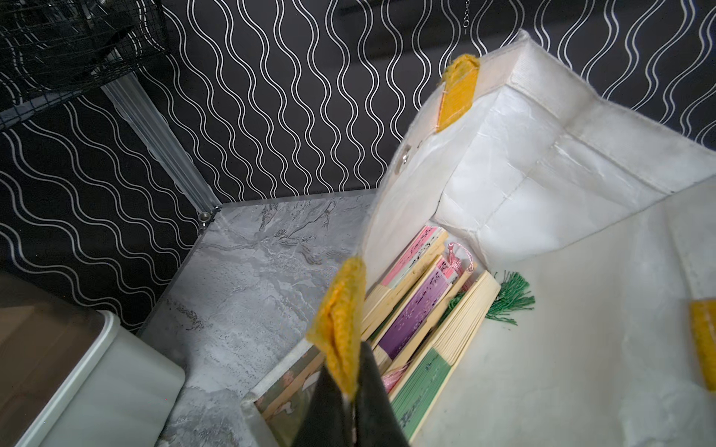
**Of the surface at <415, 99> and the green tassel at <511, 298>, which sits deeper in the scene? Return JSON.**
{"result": "surface at <415, 99>"}

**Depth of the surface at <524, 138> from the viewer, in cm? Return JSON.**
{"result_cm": 20.9}

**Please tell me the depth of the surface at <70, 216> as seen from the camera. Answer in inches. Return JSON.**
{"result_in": 13.8}

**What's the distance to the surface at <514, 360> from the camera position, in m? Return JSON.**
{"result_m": 0.257}

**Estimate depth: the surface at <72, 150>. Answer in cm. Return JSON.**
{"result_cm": 35.7}

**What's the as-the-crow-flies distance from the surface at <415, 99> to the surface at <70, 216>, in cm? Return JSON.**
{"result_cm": 53.5}

